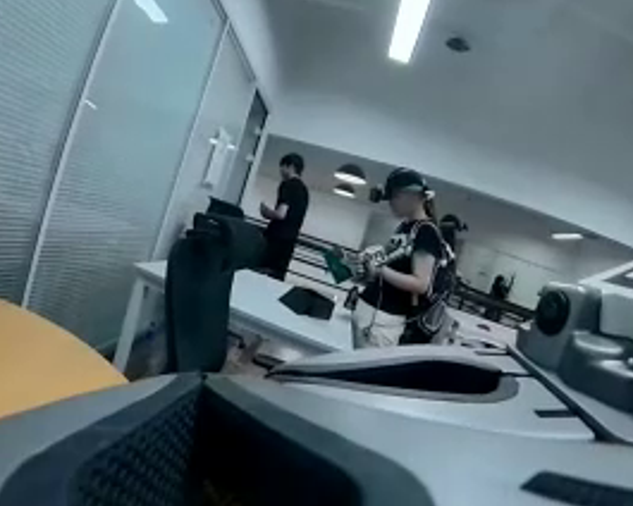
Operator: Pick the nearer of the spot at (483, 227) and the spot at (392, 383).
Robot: spot at (392, 383)
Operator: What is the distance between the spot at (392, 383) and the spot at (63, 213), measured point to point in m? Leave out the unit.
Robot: 1.47
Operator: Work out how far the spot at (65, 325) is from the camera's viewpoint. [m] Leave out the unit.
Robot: 1.46
